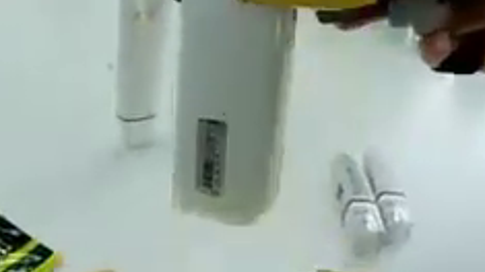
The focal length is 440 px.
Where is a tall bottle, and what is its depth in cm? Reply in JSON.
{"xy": [238, 44], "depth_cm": 14.5}
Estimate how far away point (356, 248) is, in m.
0.336
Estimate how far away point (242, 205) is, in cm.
15.4
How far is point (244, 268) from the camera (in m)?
0.303
